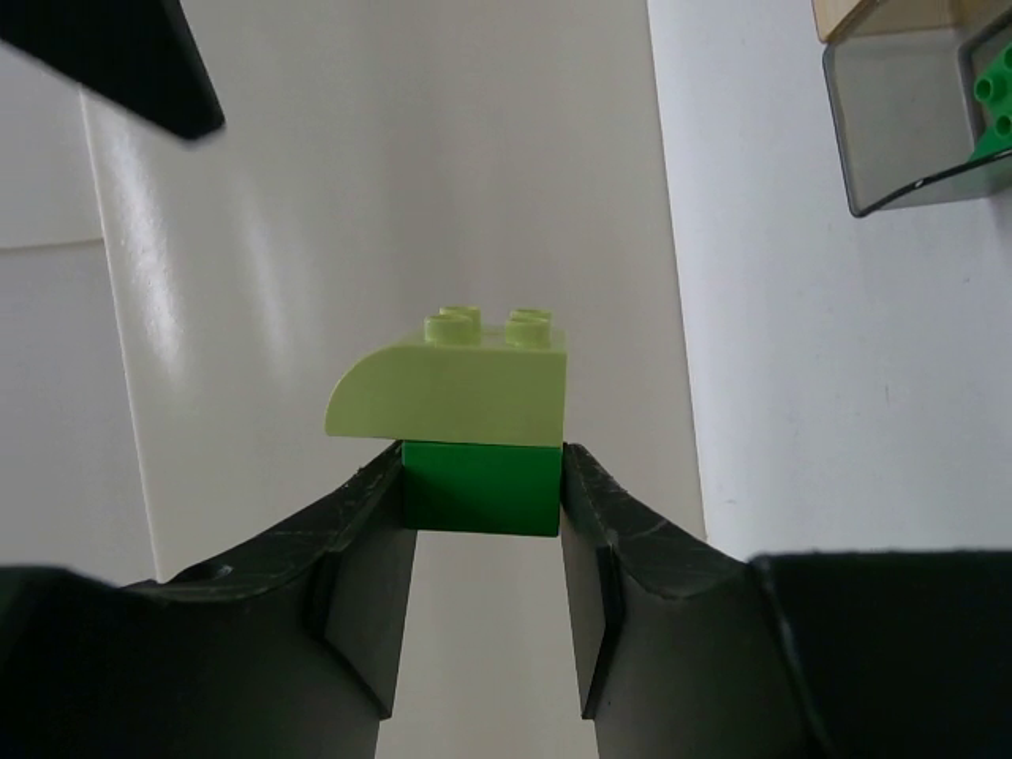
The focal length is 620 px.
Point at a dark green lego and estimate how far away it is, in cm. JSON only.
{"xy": [479, 487], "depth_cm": 12.4}
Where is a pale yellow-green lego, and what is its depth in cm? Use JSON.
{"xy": [460, 388], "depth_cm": 12.0}
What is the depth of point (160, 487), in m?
0.567
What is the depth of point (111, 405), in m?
0.579
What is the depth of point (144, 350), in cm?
55.9
